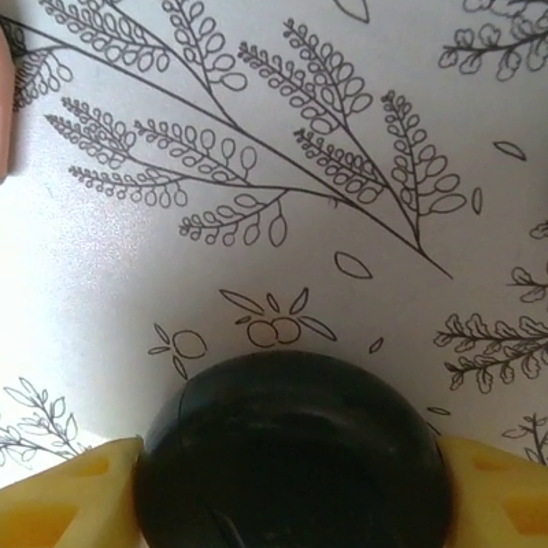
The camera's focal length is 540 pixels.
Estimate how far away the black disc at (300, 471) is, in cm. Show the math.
Real size ≈ 4.7 cm
Opposite edges: (136, 471), (448, 471)
Apparent size = 448 - 136 = 312 px
Depth = focal length · real size / apparent size = 540 · 4.7 / 312 = 8.1 cm
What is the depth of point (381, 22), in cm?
6.8
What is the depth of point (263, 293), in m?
0.085
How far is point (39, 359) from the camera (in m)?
0.095
